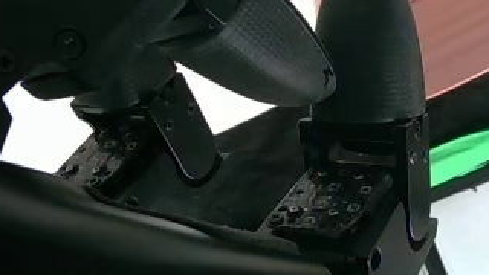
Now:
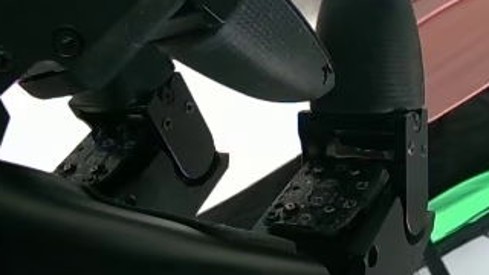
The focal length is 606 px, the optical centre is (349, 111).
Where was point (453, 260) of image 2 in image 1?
[436, 207]
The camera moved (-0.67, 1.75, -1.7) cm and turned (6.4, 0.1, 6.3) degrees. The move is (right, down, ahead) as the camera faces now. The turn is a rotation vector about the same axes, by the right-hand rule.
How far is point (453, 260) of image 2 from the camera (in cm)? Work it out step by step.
In image 1: (436, 207)
Lens distortion: small
Corrected for the turn = (436, 207) rotated by (-6.4, -0.1, -6.3) degrees = (451, 267)
Disparity in y = 267 − 260 = 7 px, too small to triangulate
Estimated depth ≈ 189.6 cm
